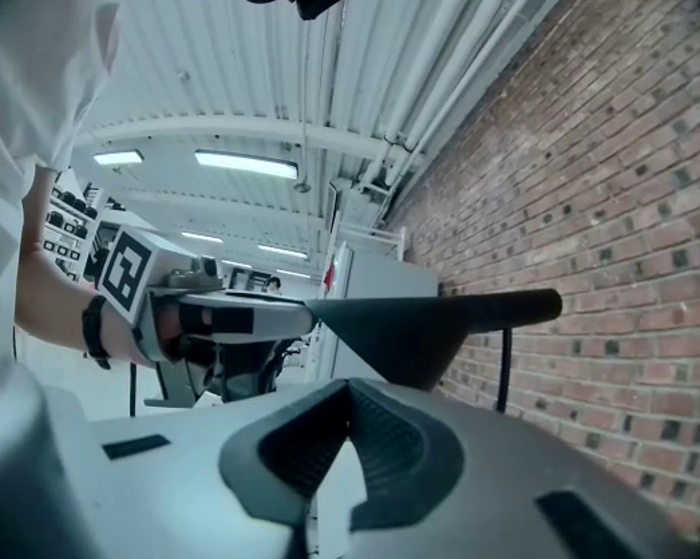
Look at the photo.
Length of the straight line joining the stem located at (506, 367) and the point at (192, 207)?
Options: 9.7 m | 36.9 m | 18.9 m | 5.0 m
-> 5.0 m
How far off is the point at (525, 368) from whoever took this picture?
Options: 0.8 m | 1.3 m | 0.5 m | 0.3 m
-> 0.5 m
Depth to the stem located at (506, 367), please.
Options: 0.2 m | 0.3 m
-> 0.2 m
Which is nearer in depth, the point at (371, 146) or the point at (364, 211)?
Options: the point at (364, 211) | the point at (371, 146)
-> the point at (371, 146)
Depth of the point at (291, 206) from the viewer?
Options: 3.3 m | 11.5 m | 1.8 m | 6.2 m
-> 3.3 m
